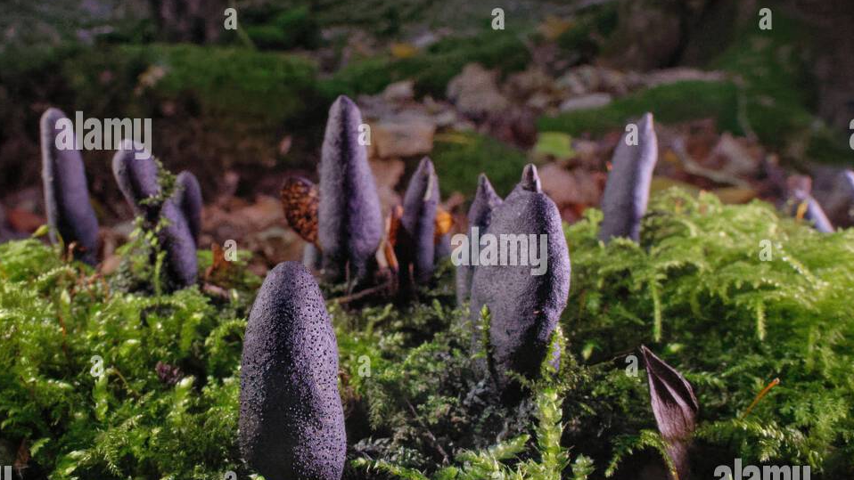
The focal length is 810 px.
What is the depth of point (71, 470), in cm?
16.8
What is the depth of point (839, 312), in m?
0.207
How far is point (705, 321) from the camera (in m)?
0.218
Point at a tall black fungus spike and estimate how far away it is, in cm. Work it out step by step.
Location: (521, 282)
Opposite edges: (511, 396), (532, 165)
Apparent size = sqrt((532 - 511)**2 + (396 - 165)**2) = 232 px
Real size ~ 4.9 cm
Depth = focal length * real size / apparent size = 810 * 4.9 / 232 = 17.1 cm
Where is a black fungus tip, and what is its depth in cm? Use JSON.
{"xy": [291, 384], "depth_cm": 14.8}
